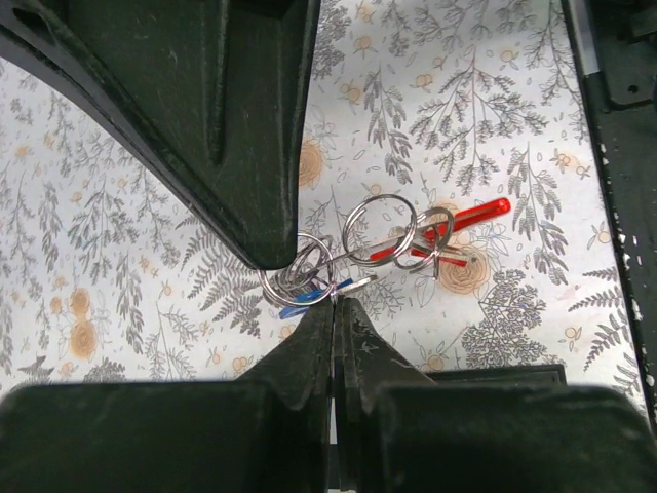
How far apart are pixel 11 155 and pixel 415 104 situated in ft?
1.669

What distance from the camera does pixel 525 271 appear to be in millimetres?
328

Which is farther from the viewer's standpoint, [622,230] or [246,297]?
[246,297]

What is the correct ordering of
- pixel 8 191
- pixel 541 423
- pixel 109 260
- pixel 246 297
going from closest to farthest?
pixel 541 423
pixel 246 297
pixel 109 260
pixel 8 191

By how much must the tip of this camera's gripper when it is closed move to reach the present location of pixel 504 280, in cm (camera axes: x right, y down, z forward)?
(13.1, 0.6, 18.4)

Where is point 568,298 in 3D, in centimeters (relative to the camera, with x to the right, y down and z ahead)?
(17.6, 3.8, 31.5)

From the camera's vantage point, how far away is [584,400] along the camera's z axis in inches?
1.24

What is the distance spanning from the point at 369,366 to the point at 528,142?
1.010 ft

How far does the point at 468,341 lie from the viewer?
339 mm

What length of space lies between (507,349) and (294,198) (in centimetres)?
26.4

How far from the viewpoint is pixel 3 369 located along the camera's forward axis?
541 millimetres

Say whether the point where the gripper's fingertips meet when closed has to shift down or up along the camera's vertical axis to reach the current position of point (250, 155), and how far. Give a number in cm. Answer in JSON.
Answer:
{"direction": "up", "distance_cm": 4.5}

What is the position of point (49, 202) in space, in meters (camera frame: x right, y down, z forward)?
(-0.329, -0.051, 0.532)

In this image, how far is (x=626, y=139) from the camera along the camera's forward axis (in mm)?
307

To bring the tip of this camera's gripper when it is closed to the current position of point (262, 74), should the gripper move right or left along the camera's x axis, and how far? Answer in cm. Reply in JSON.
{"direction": "left", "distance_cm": 2.2}

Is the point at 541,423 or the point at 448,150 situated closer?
the point at 541,423

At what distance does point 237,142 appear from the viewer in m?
0.120

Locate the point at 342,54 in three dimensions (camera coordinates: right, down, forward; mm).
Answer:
(13, -174, 402)

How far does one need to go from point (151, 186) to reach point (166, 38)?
1.290 ft

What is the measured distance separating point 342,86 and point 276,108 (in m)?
0.295

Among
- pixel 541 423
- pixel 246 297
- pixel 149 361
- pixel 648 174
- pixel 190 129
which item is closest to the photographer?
pixel 541 423

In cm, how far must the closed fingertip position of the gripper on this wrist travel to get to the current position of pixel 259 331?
27.6

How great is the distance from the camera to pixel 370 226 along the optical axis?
1.241ft

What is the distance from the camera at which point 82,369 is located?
1.613 feet

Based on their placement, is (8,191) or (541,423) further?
(8,191)

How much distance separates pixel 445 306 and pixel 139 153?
0.924 feet

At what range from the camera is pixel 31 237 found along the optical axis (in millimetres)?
540
